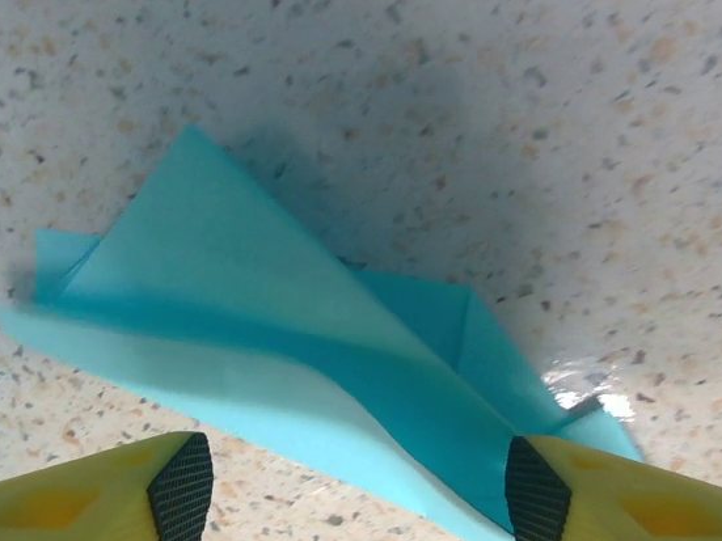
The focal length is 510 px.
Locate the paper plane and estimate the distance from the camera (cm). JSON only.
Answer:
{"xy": [325, 350], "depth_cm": 11.2}

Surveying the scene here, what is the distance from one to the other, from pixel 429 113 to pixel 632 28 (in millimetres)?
39

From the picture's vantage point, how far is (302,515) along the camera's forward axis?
126 mm

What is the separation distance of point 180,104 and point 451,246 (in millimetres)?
62

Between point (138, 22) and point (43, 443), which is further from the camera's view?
point (43, 443)

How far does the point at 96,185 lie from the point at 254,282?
3.9 centimetres

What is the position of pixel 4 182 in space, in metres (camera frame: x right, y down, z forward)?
(-0.076, -0.019, 0.106)

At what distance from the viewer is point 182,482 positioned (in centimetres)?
8.1

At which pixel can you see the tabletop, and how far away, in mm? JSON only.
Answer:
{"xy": [587, 114], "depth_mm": 98}

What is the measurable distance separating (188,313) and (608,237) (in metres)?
0.090

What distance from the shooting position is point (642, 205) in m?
0.102

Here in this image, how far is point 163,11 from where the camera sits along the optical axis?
9.6 cm

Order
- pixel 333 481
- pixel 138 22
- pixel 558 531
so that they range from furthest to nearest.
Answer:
pixel 333 481, pixel 138 22, pixel 558 531

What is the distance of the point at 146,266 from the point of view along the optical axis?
10.9 centimetres

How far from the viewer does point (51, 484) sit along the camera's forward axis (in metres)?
0.070

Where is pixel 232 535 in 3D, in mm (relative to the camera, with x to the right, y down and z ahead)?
(-33, 68, 129)

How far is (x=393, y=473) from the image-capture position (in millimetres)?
119

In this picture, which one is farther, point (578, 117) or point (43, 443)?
point (43, 443)

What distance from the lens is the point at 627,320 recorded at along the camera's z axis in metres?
0.109
